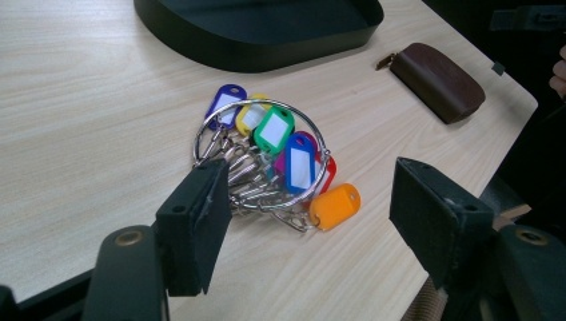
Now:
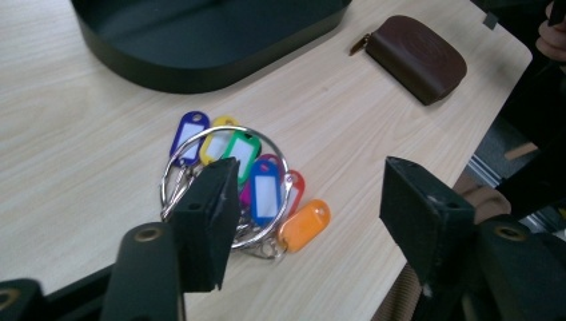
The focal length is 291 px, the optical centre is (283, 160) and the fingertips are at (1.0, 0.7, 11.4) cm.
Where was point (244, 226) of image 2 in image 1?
[276, 192]
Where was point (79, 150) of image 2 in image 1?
[116, 97]
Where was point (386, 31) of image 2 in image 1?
[411, 52]
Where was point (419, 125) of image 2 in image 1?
[441, 139]
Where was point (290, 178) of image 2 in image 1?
[326, 155]
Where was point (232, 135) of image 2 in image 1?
[268, 111]
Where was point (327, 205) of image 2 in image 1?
[358, 192]
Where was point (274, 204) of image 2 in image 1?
[308, 178]
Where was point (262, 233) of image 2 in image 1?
[295, 200]
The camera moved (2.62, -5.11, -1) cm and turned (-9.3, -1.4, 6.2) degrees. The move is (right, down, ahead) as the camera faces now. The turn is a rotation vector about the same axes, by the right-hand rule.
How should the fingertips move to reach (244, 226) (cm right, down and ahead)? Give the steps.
Same point in image 1: (276, 192)
Lens distortion: small
Corrected for the turn = (276, 192) rotated by (9.3, 1.4, -6.2) degrees = (284, 145)
Shift in y = 145 − 226 = -81 px
Pixels from centre = 145 − 160 = -15 px
Depth = (focal length × move down − pixels from centre × move ahead) / shift = (291 × (-5.11) − (-15) × (-1)) / (-81) = (-1487.01 − 15) / (-81) = -1502.01 / (-81) = 18.5 cm
Right of the camera = (x − centre x) × depth / focal length = (244 − 283) × 18.5 / 291 = -2.5 cm
Down from the camera = (y − centre y) × depth / focal length = (226 − 160) × 18.5 / 291 = 4.2 cm
From the fingertips = (right, down, depth) − fingertips = (-2.5, 4.2, 18.5) − (1.0, 0.7, 11.4) = (-3.5, 3.5, 7.1) cm
Between the fingers? no
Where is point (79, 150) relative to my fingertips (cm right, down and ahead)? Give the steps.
Same point in image 1: (116, 97)
Lens distortion: small
Corrected for the turn = (116, 97) rotated by (9.3, 1.4, -6.2) degrees = (110, 66)
Shift in y = 66 − 150 = -84 px
Pixels from centre = 66 − 160 = -94 px
Depth = (focal length × move down − pixels from centre × move ahead) / shift = (291 × (-5.11) − (-94) × (-1)) / (-84) = (-1487.01 − 94) / (-84) = -1581.01 / (-84) = 18.8 cm
Right of the camera = (x − centre x) × depth / focal length = (79 − 283) × 18.8 / 291 = -13.2 cm
Down from the camera = (y − centre y) × depth / focal length = (150 − 160) × 18.8 / 291 = -0.6 cm
From the fingertips = (right, down, depth) − fingertips = (-13.2, -0.6, 18.8) − (1.0, 0.7, 11.4) = (-14.2, -1.3, 7.4) cm
Between the fingers? no
